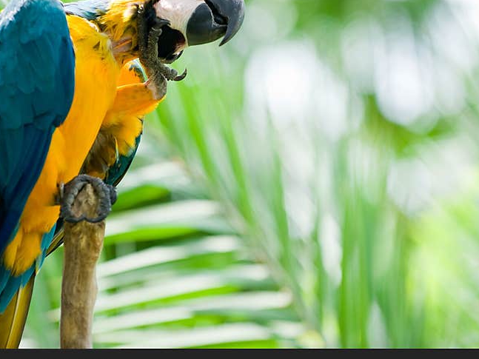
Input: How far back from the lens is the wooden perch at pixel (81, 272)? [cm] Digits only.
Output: 104
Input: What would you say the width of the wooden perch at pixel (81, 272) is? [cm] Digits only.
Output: 3
